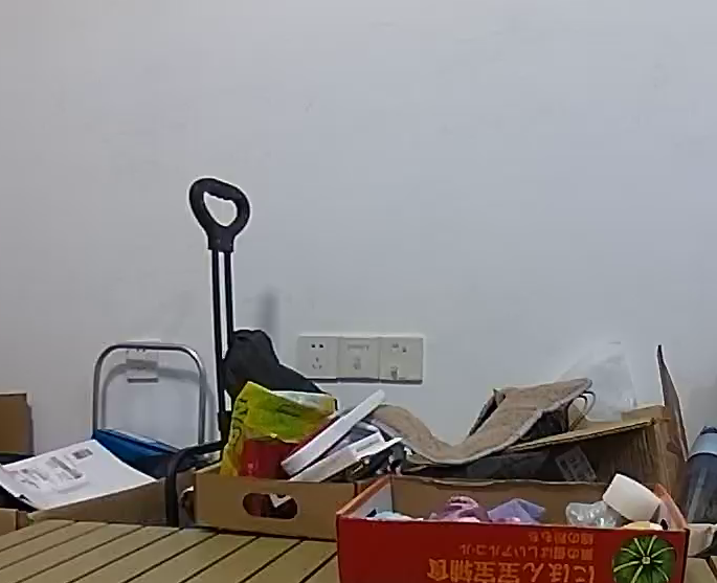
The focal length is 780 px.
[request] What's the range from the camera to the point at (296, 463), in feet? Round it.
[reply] Approx. 3 feet
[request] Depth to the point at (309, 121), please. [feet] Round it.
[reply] Approx. 5 feet
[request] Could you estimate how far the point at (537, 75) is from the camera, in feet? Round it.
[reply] Approx. 5 feet
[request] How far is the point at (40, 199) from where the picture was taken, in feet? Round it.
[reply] Approx. 6 feet
